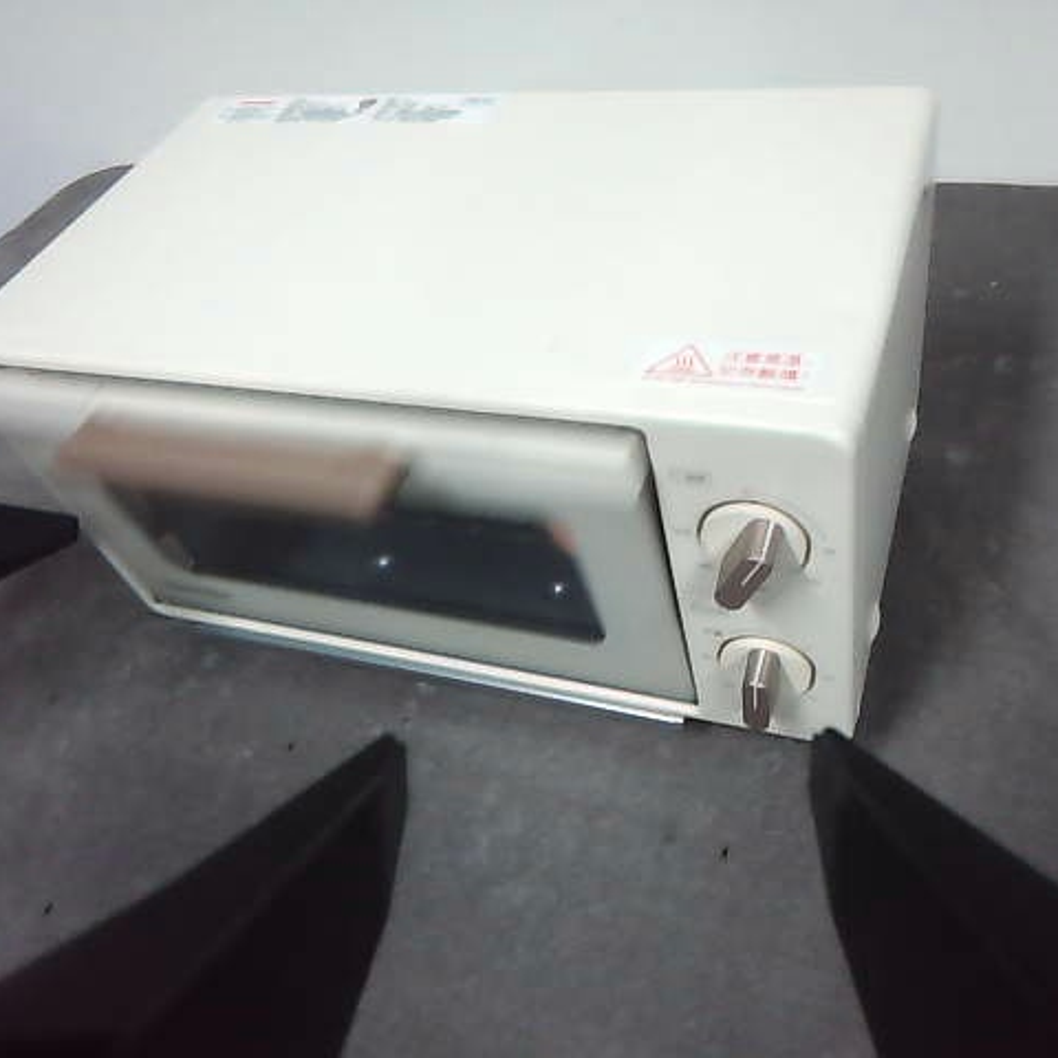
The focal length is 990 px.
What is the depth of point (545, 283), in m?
0.35
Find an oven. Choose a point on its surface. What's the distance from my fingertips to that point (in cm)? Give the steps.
Where the fingertips would meet: at (614, 764), depth ~ 12.3 cm
Oven: at (503, 265), depth ~ 36.4 cm
Ahead = object depth - fingertip depth = 36.4 - 12.3 = 24.1 cm
Right of the fingertips ~ -3.8 cm
Down from the fingertips ~ -12.5 cm
Straight-line distance = sqrt(ahead**2 + right**2 + down**2) = sqrt(24.1**2 + (-3.8)**2 + (-12.5)**2) = 27.4 cm
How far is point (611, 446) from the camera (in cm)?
31.1
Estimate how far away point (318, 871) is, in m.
0.09
